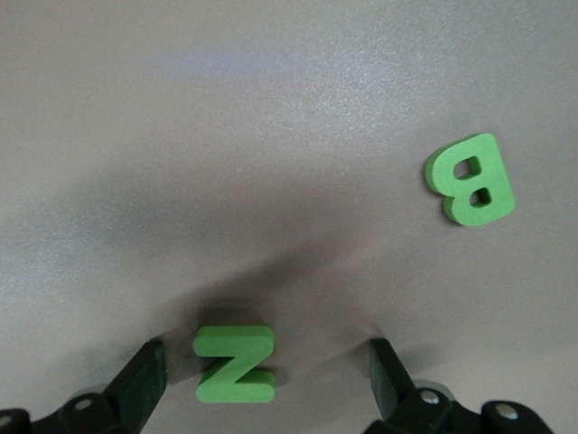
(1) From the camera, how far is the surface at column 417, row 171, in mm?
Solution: Around 130 millimeters.
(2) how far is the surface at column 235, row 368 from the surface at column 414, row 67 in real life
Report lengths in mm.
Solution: Around 131 millimeters.
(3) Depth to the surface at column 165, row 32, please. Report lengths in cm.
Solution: Around 12.2 centimeters.
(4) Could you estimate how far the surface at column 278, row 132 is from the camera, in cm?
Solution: Around 12.7 centimeters.
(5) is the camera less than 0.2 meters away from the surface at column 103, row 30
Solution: Yep.
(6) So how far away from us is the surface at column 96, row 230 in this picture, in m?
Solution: Around 0.134 meters.
